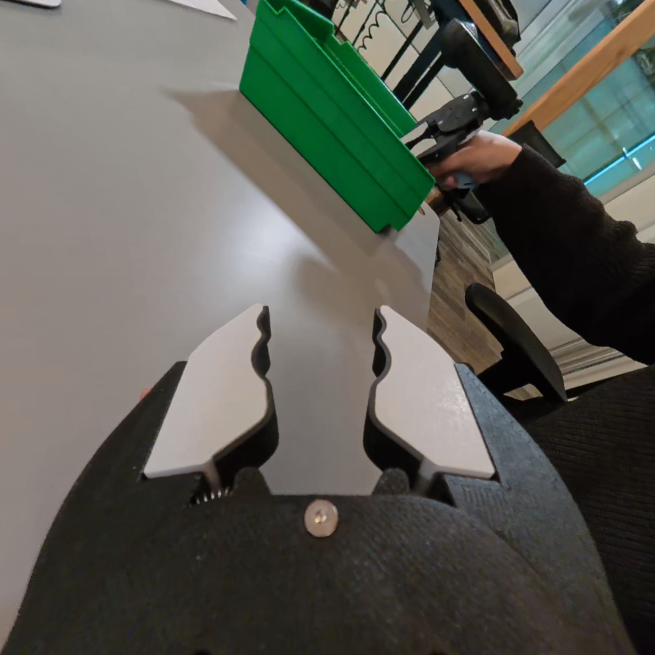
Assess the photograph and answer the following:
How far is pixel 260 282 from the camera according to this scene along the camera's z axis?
23.0 cm

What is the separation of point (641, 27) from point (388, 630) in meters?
3.168

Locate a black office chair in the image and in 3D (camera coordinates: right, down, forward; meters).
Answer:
[512, 340], at (0.270, 0.019, 0.410)

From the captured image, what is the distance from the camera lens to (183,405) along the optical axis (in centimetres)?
7.6

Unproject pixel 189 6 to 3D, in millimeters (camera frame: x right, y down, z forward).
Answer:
(-198, -459, 400)

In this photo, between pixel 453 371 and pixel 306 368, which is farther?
pixel 306 368

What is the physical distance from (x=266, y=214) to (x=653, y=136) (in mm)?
6262

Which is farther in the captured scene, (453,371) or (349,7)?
(349,7)

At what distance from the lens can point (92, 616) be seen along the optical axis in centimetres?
3.9

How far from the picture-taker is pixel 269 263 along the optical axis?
9.71 inches

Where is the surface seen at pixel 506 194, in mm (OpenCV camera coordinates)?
(251, -186, 394)

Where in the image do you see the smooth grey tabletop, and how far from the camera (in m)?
(118,210), 0.185 m

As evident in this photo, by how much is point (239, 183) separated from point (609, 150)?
20.259 feet

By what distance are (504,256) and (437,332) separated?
2879mm

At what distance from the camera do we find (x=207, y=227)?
0.733 feet

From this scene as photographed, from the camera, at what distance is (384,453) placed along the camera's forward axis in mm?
72

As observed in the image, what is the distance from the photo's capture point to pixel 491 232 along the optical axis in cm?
459.6

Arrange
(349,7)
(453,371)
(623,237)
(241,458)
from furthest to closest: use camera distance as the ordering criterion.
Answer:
1. (349,7)
2. (623,237)
3. (453,371)
4. (241,458)

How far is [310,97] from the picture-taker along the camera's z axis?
338 mm
